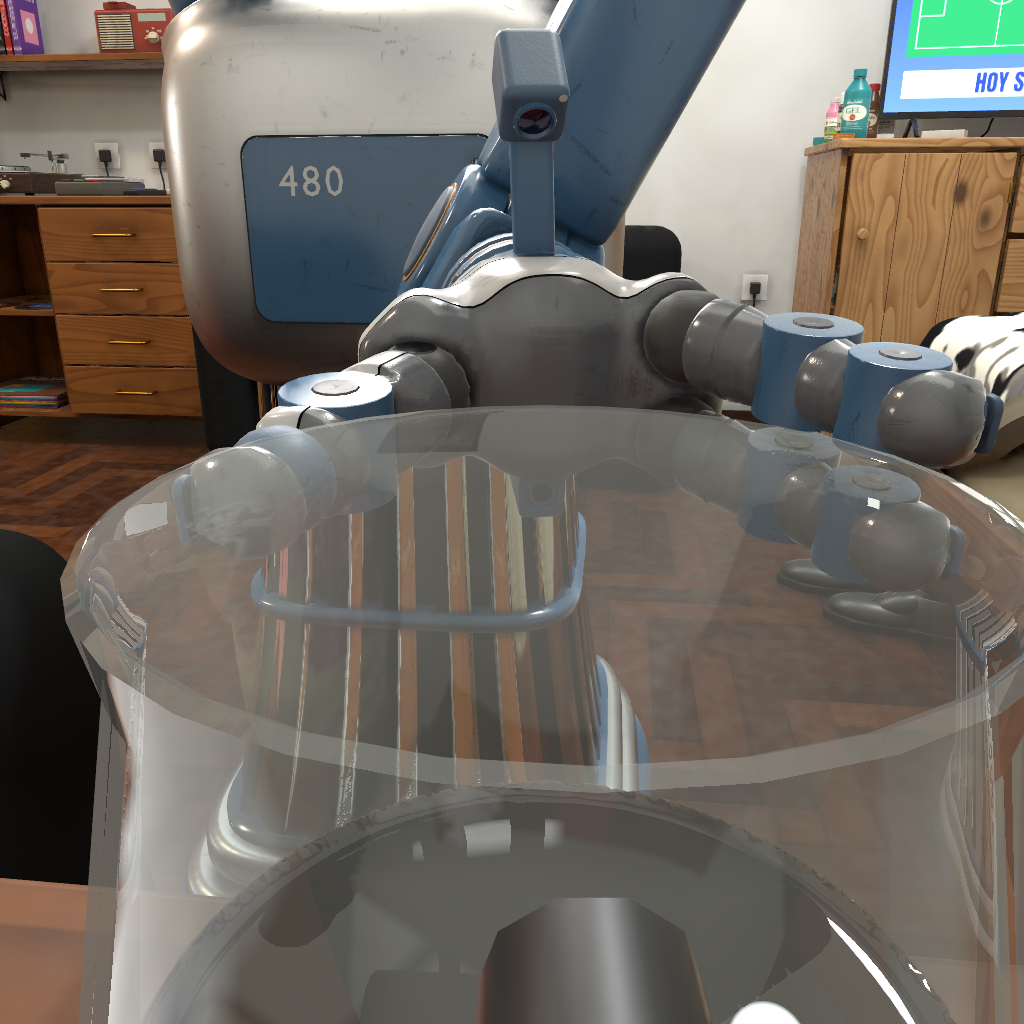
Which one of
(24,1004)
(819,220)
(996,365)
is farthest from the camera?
(819,220)

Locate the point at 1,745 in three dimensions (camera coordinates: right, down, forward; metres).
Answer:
(-0.298, 0.137, 0.519)

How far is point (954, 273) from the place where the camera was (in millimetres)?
2412

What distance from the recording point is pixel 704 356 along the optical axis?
22.4cm

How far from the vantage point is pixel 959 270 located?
2.408m

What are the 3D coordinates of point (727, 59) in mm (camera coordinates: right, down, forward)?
(670, -1407, 2760)

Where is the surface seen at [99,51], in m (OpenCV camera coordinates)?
(-1.310, -1.463, 2.818)

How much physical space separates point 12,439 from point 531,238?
325.7cm

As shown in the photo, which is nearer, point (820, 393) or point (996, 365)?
point (820, 393)

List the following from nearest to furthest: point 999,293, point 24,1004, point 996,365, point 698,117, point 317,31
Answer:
point 24,1004
point 317,31
point 996,365
point 999,293
point 698,117

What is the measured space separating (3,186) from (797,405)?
309.1cm

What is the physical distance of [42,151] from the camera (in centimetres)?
308.8

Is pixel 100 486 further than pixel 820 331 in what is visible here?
Yes

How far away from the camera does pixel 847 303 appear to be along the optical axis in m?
2.468

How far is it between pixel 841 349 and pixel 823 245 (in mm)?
2570

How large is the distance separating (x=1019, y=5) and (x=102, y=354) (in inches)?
110.28

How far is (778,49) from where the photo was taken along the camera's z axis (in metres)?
2.735

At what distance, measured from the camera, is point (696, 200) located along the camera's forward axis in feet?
9.530

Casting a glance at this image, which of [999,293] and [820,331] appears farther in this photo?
[999,293]

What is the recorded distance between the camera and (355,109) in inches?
23.96

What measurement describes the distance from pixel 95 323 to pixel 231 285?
2.394 meters

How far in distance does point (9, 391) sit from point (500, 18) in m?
2.910

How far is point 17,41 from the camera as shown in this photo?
2.790 metres
